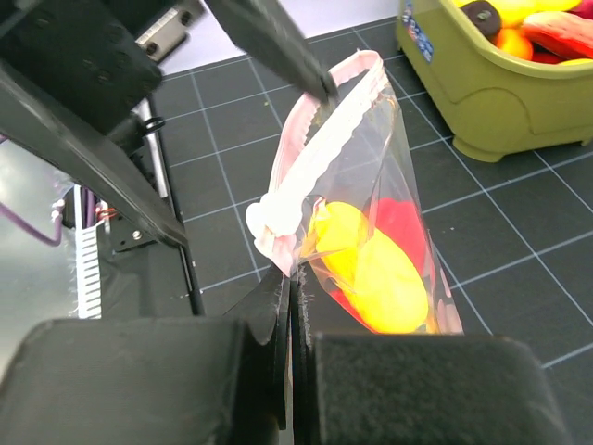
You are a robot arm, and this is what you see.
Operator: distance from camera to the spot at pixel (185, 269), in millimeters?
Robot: Approx. 446 mm
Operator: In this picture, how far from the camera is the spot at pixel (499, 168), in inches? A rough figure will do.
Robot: Approx. 20 in
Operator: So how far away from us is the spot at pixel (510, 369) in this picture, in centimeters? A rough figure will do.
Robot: Approx. 3 cm
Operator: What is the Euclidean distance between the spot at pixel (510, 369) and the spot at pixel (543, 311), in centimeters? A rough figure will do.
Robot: Approx. 46 cm
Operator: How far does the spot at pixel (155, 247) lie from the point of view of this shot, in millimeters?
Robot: Approx. 463 mm
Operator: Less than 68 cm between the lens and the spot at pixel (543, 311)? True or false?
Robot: True
